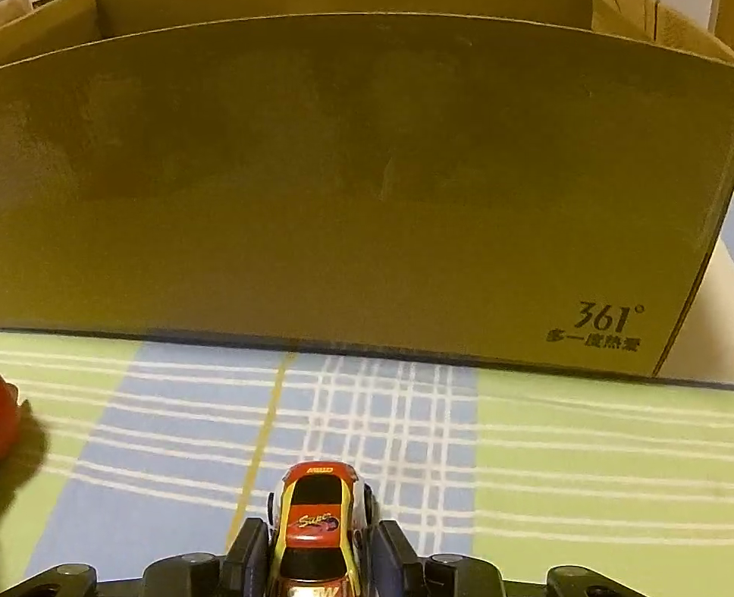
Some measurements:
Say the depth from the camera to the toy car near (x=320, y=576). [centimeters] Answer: Looks like 11.8 centimeters.
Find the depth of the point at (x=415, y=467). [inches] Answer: 7.3 inches or so.
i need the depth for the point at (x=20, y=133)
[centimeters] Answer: I'd say 17.0 centimeters.
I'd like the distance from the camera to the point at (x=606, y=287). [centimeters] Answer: Close to 18.4 centimeters.
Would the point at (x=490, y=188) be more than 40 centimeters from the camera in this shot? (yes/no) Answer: no
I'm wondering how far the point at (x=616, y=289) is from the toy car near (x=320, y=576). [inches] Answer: About 5.3 inches.
